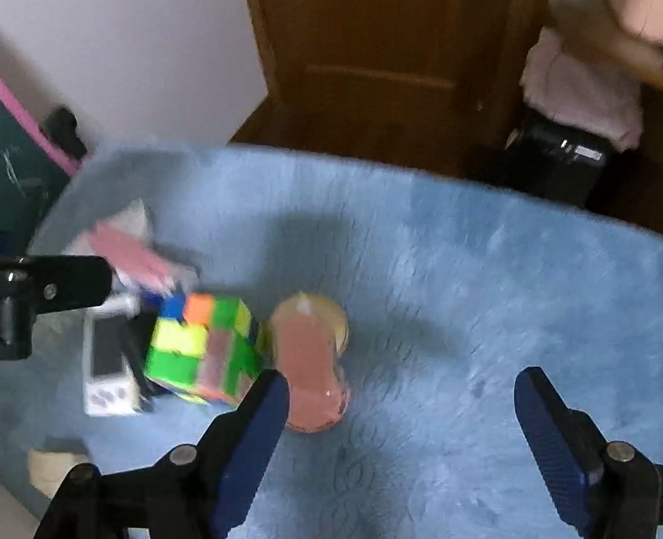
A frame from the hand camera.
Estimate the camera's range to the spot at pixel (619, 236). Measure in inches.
Maybe 9.9 in.

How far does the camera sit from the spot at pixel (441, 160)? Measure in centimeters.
I'd estimate 118.5 cm.

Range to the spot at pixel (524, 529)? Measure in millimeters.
Its depth is about 168 mm.

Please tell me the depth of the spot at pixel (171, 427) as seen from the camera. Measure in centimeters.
Its depth is about 23.7 cm.

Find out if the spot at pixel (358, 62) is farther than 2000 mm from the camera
No.

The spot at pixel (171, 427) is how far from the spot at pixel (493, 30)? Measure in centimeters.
Approximately 113.9 cm.

